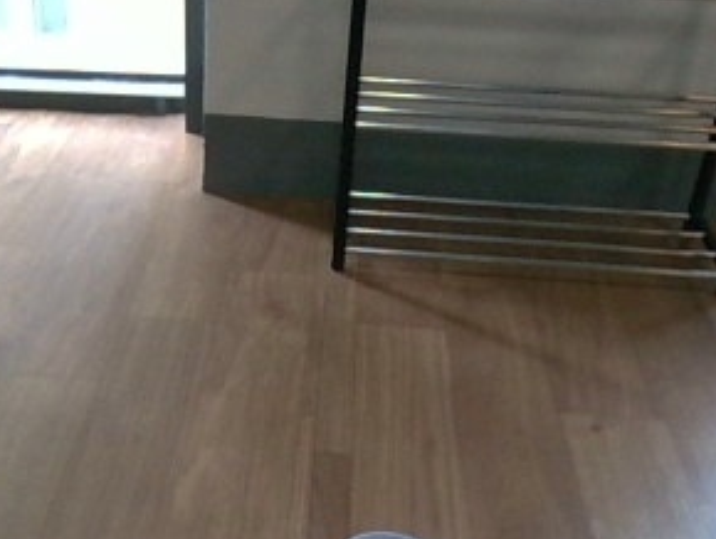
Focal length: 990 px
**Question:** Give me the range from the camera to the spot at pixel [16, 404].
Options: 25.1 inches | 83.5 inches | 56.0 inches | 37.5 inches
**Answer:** 37.5 inches

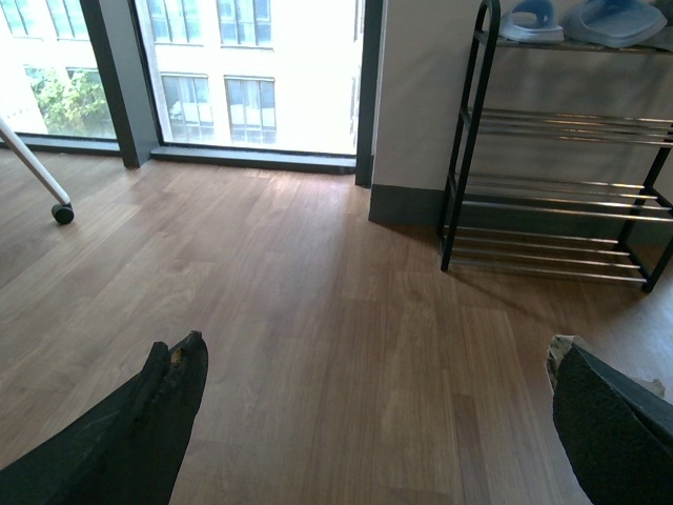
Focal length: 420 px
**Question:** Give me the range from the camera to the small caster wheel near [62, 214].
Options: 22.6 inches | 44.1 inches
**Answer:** 44.1 inches

